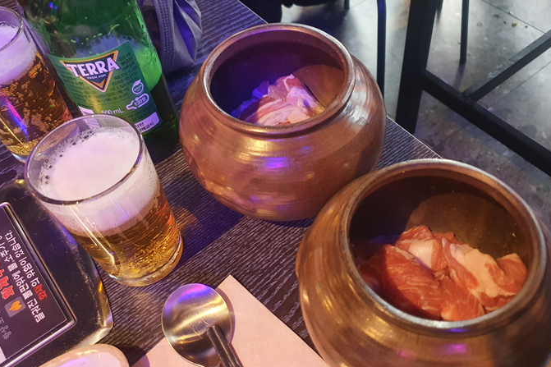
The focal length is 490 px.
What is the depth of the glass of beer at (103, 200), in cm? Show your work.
Edges: (52, 130), (178, 260)
True size ≈ 12.3 cm
Apparent size = √((178 - 52)² + (260 - 130)²) = 181 px
Distance = focal length × true size / apparent size = 490 × 12.3 / 181 = 33.3 cm
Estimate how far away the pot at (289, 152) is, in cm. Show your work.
Edges: (178, 121), (385, 121)
True size ≈ 16.3 cm
Apparent size = 385 - 178 = 207 px
Distance = focal length × true size / apparent size = 490 × 16.3 / 207 = 38.6 cm
